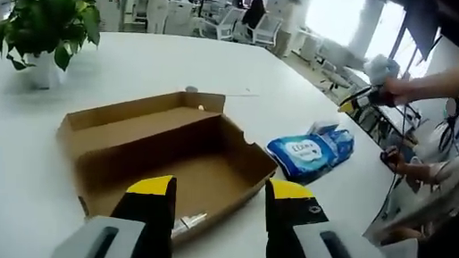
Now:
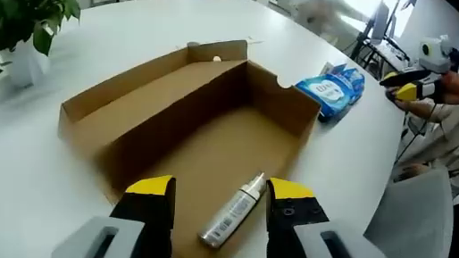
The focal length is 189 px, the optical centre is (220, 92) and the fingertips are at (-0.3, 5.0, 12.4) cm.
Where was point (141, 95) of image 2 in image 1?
[131, 123]
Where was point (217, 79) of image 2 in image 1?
[192, 124]
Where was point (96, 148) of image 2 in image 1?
[82, 155]
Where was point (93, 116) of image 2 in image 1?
[89, 130]
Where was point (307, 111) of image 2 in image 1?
[264, 168]
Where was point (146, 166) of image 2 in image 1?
[118, 182]
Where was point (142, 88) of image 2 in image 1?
[136, 118]
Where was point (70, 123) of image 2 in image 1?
[70, 131]
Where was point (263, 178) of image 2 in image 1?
[205, 217]
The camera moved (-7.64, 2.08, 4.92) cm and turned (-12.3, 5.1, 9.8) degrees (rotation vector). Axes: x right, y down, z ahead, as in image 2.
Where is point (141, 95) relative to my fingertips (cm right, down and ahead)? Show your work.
Same point in image 1: (131, 123)
Lens distortion: too large to triangulate
Depth ≈ 28.7 cm
Right of the camera ≈ -12.9 cm
Down from the camera ≈ 0.5 cm
Offset = (right, down, depth) - fingertips = (-12.9, 0.5, 28.7) - (-0.3, 5.0, 12.4) = (-12.6, -4.5, 16.3) cm
Is that point where the fingertips would close? no
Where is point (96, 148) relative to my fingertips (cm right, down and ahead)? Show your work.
Same point in image 1: (82, 155)
Lens distortion: too large to triangulate
Depth ≈ 15.7 cm
Right of the camera ≈ -12.7 cm
Down from the camera ≈ 5.8 cm
Offset = (right, down, depth) - fingertips = (-12.7, 5.8, 15.7) - (-0.3, 5.0, 12.4) = (-12.4, 0.8, 3.3) cm
Is that point where the fingertips would close? no
